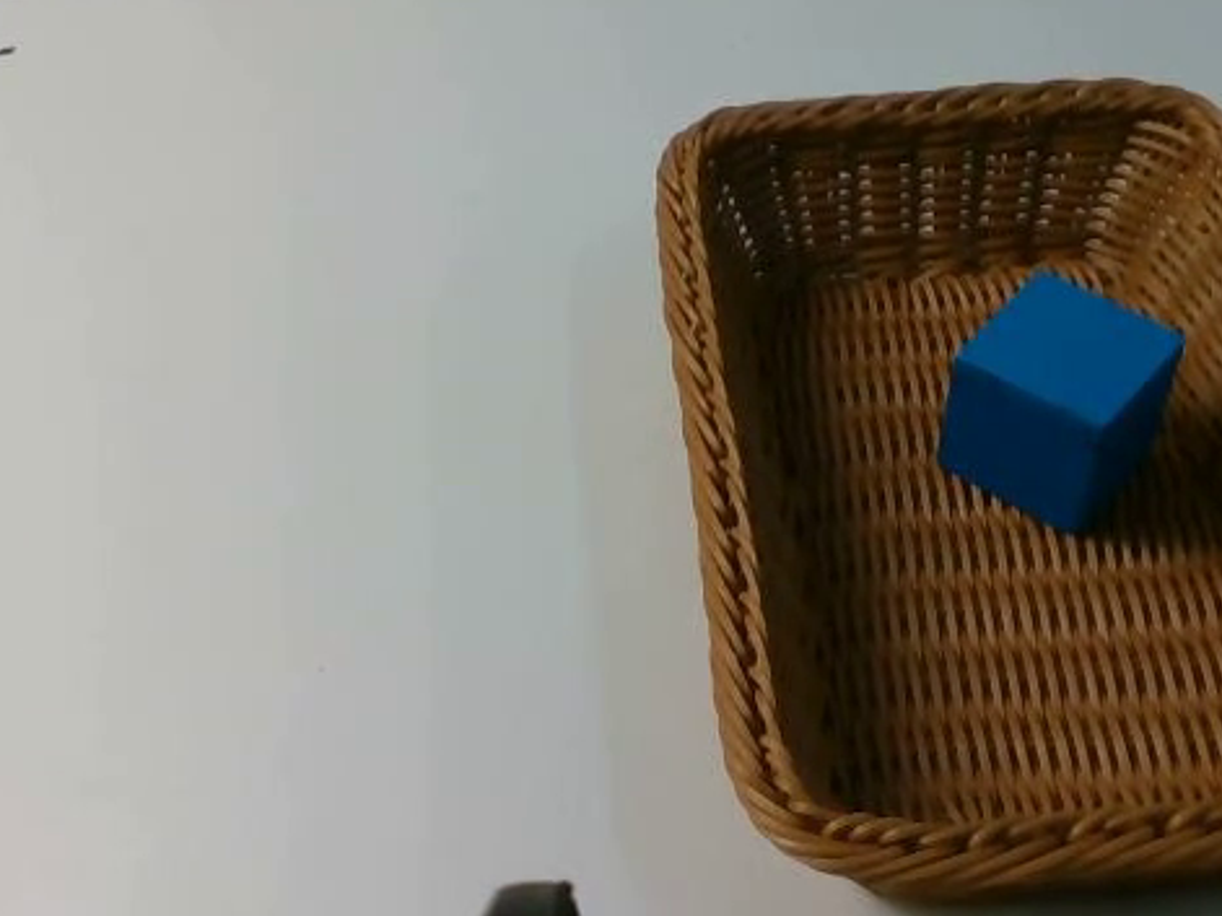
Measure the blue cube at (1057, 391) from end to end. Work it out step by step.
Physical span ≈ 6.8 cm
Edges: (1004, 499), (1104, 299)
Span in pixels = √((1104 - 1004)² + (499 - 299)²) = 224 px
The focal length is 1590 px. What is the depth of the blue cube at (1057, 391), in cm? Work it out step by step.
Depth = focal length × physical span / span in pixels = 1590 × 6.8 / 224 = 48.3 cm
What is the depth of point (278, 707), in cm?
48.4
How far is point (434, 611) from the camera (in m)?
0.506
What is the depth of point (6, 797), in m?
0.466
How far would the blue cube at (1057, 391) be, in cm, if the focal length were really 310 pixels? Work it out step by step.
Depth = focal length × physical span / span in pixels = 310 × 6.8 / 224 = 9.4 cm
